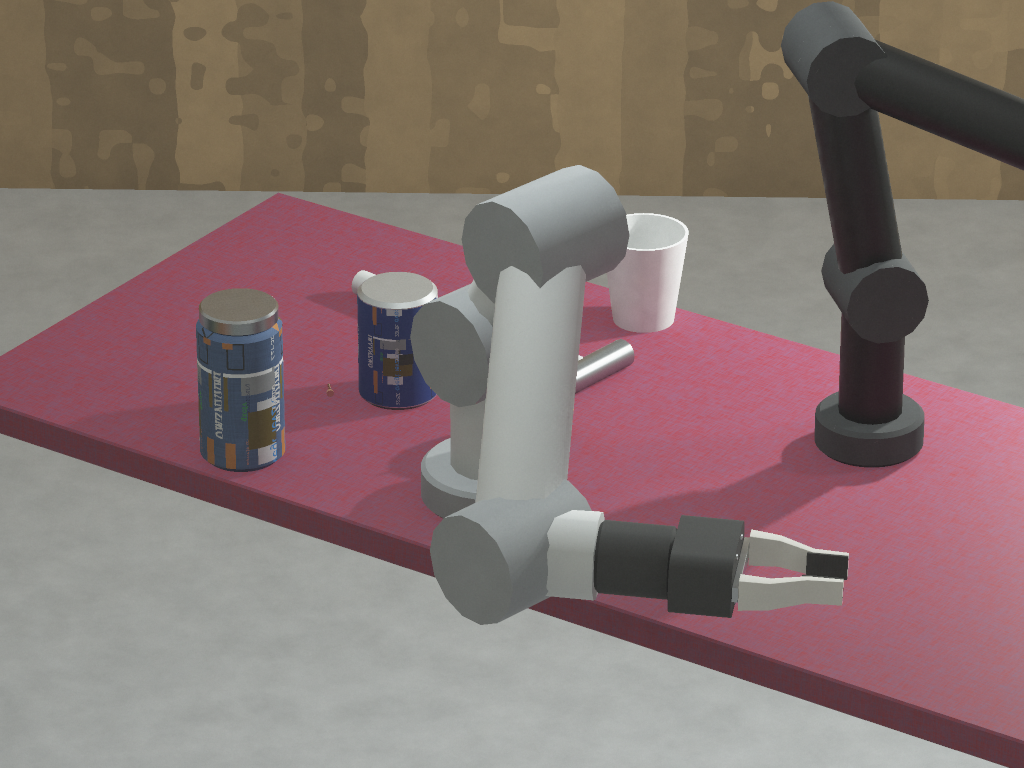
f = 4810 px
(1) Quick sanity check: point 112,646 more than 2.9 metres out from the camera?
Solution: yes
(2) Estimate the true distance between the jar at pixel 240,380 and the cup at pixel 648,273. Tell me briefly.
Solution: Looks like 0.46 metres.
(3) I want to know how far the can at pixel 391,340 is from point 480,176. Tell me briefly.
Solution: Best guess: 2.50 metres.
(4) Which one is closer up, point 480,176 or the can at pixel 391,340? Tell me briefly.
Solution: The can at pixel 391,340, it seems.
